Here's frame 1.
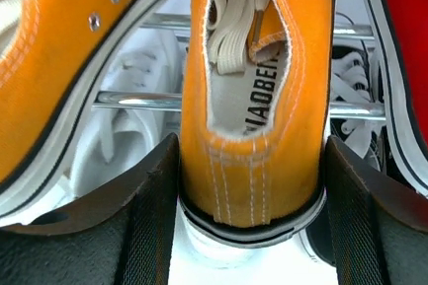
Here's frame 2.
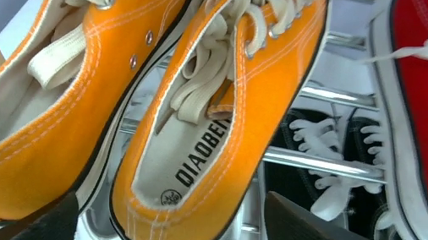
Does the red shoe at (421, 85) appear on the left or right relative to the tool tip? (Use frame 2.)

For the red shoe at (421, 85), it's right.

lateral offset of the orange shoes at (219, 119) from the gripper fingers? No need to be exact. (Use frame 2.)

Best guess: 1 in to the right.

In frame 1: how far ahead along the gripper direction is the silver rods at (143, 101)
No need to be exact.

2 in forward.

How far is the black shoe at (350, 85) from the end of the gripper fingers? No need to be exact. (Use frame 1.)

Around 8 in, I'd say.

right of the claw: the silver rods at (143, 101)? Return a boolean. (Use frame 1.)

false

